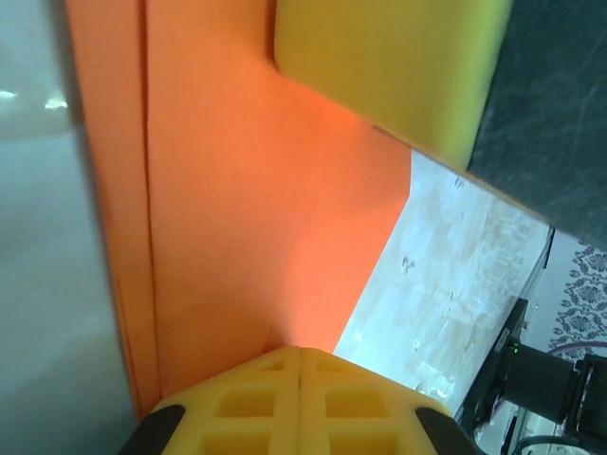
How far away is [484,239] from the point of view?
0.236m

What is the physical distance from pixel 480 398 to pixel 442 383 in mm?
130

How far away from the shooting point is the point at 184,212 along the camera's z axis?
0.062 metres

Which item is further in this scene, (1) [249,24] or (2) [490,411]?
(2) [490,411]

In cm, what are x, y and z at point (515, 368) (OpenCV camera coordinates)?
(21.5, 13.6, 36.4)

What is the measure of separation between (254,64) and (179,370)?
0.058 m

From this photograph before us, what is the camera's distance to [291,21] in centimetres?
6.0

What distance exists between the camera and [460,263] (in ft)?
0.677

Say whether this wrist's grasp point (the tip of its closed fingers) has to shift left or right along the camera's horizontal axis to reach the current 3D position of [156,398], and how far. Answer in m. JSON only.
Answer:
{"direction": "left", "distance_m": 0.026}

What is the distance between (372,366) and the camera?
143 mm

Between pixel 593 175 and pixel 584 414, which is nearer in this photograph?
pixel 593 175

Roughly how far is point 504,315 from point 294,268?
1.252 feet

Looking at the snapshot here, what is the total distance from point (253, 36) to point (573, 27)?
0.046m

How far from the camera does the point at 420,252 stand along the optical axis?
15.4 centimetres

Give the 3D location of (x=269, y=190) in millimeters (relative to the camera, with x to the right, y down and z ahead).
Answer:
(-6, -8, 76)

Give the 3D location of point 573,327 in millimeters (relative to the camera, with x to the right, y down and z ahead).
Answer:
(472, 166, 631)

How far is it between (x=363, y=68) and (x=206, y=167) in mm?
30

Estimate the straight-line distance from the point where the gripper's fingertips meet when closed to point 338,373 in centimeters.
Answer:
2.0

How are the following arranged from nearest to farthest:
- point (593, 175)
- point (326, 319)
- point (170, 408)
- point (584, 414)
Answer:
point (593, 175) < point (170, 408) < point (326, 319) < point (584, 414)

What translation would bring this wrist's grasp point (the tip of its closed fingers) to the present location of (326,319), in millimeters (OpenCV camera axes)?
(8, -9, 14)

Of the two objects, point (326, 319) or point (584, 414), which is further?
point (584, 414)

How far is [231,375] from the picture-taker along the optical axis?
0.249 ft

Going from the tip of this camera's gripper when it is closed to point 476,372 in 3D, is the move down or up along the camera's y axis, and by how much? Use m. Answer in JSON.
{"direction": "down", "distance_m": 0.095}

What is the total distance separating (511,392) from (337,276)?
364 mm

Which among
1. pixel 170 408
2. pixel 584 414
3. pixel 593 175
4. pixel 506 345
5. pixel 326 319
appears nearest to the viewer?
pixel 593 175

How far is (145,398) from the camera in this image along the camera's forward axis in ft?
0.215

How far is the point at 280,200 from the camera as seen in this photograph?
80mm
